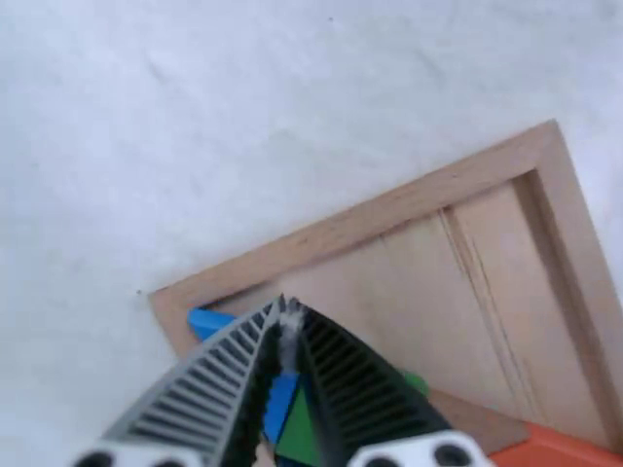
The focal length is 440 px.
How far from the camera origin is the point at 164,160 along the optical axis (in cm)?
12.8

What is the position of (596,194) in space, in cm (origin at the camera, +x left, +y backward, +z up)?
(-8.3, -12.9, 1.2)

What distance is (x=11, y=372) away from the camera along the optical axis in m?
0.14

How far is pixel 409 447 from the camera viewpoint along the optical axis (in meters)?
0.07

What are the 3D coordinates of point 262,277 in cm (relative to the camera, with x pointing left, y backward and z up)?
(1.4, -12.8, -1.3)

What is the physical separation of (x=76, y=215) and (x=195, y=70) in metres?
0.06

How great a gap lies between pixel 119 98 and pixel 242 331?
75mm

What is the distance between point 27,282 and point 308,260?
0.282 feet

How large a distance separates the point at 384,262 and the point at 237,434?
0.07 meters

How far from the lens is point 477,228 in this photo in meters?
0.13

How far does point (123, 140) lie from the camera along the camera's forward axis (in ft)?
0.42

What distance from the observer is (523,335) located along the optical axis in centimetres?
13.4

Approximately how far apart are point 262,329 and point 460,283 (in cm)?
6.2

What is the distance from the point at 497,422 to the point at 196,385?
96 mm

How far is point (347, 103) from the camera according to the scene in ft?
0.41

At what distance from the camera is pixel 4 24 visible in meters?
0.12

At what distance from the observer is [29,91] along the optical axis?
0.13 m

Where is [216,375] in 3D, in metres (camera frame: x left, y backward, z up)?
(0.021, -0.096, -0.031)
